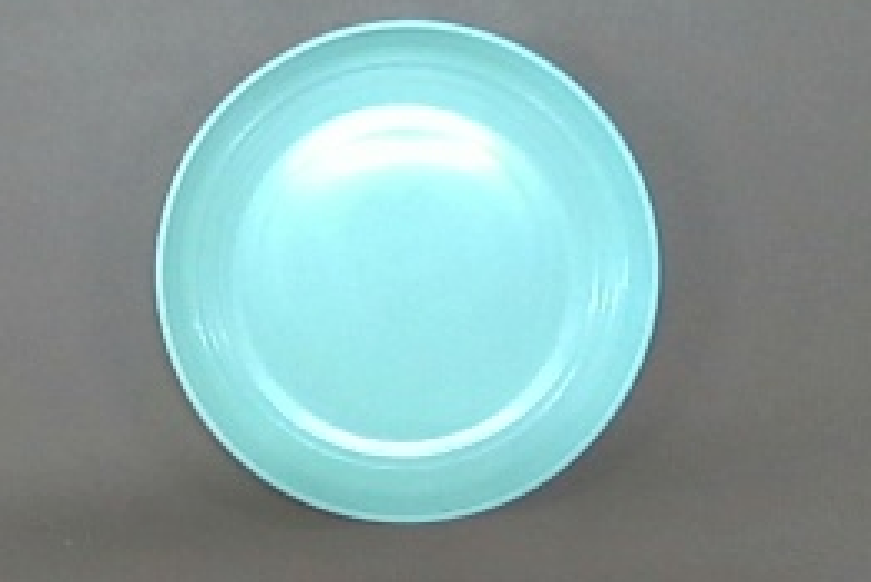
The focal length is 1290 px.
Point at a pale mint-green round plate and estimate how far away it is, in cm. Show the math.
Pixel: (410, 234)
Endpoints: (157, 271), (656, 271)
Size in pixels = 656 - 157 = 499 px
Actual size ≈ 19.7 cm
Distance from the camera = focal length * actual size / size in pixels = 1290 * 19.7 / 499 = 50.9 cm
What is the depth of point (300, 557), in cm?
54.7
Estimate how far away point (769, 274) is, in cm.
52.7
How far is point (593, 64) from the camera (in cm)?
52.1
